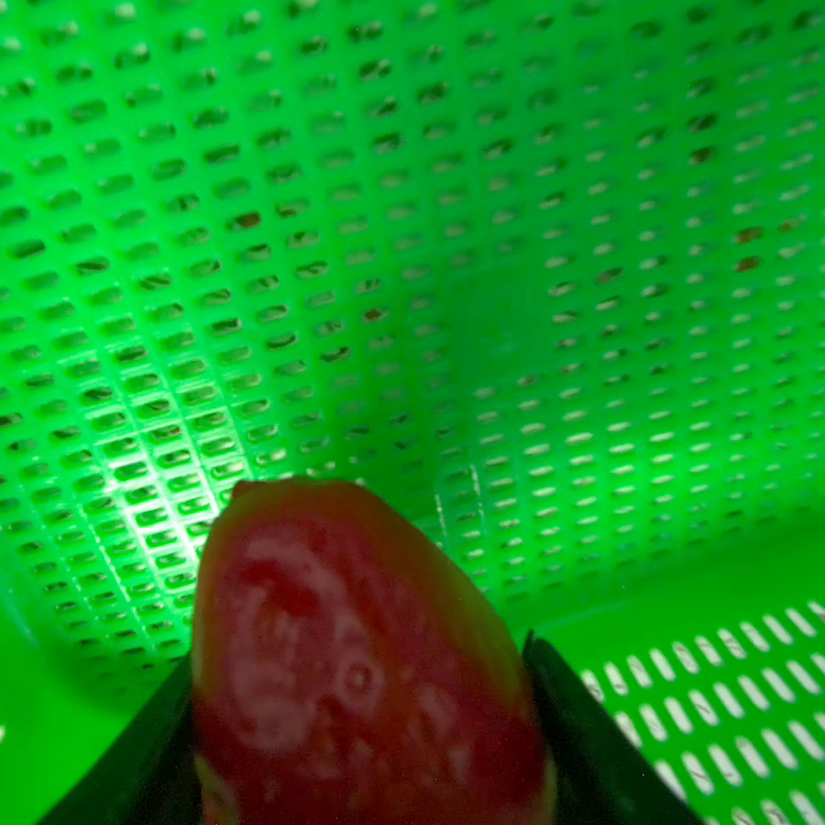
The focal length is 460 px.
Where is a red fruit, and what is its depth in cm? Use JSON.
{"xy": [366, 697], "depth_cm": 6.1}
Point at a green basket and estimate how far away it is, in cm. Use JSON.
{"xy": [614, 273], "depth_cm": 11.9}
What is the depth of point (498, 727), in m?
0.063
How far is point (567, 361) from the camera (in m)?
0.124
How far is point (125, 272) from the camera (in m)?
0.107
